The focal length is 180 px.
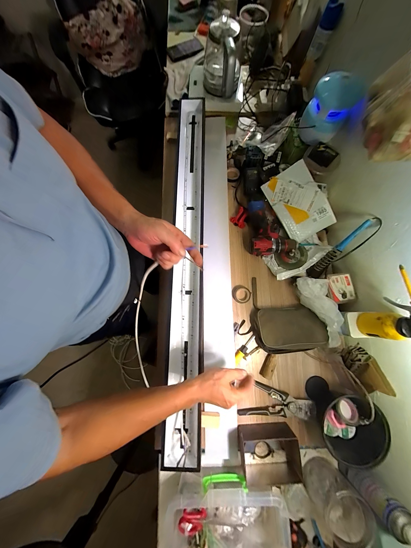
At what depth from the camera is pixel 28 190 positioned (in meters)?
0.20

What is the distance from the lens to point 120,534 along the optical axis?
42.55 inches

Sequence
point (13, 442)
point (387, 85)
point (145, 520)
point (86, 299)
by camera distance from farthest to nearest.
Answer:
point (145, 520) > point (387, 85) > point (86, 299) > point (13, 442)

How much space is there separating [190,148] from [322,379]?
91.1cm

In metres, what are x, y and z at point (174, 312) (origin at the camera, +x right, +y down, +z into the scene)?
(-0.098, 0.122, 0.568)

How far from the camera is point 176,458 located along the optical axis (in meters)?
0.49

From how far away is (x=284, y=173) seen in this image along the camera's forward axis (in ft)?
1.92

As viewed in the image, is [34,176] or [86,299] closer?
[34,176]

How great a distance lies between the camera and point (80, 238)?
27.3 centimetres

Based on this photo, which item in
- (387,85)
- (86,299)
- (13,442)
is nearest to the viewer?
(13,442)

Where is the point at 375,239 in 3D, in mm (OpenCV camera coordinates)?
(456, -91, 488)

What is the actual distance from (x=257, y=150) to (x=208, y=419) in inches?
34.10

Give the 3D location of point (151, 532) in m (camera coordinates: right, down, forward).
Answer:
(-0.320, 1.526, 1.074)

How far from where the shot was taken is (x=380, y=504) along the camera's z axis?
418mm

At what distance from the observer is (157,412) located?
0.33m

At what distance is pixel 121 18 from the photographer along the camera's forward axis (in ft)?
3.30

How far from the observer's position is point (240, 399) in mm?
381

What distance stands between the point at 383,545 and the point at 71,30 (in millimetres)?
2345

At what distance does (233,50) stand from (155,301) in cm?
118.2

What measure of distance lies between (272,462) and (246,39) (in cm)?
145.6

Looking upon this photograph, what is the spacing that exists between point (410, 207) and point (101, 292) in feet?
2.23

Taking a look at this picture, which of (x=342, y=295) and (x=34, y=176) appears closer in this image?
(x=34, y=176)
